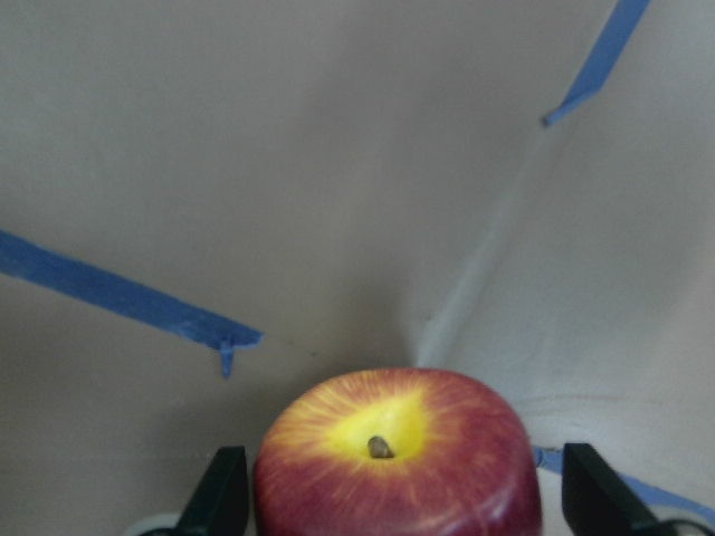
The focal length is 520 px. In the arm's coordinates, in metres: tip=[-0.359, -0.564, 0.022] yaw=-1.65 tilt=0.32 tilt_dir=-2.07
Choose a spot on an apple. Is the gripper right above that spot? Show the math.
Apple: pixel (398, 465)
Spot straight below the gripper: (384, 429)
Gap right in the picture ≈ -0.013 m (as if seen from straight overhead; perspective puts the point's pixel right of the landing spot)
Gap up in the picture ≈ 0.021 m (as if seen from straight overhead; perspective puts the point's pixel below the landing spot)
Picture right, in the arm's axes = (cos(yaw), sin(yaw)) = (cos(-1.65), sin(-1.65)) = (-0.079, -0.997)
Picture up, in the arm's axes = (-sin(yaw), cos(yaw)) = (0.997, -0.079)
Move = gap right × picture right + gap up × picture up = -0.013 × (-0.079, -0.997) + 0.021 × (0.997, -0.079) = (0.022, 0.011) m
Goal = tip + move = (-0.359, -0.564) + (0.022, 0.011) = (-0.337, -0.553) m
Distance to move = √(0.022² + 0.011²) = 0.025 m
Lined up (within 0.02 m)? 0.025 ≥ 0.02, so no
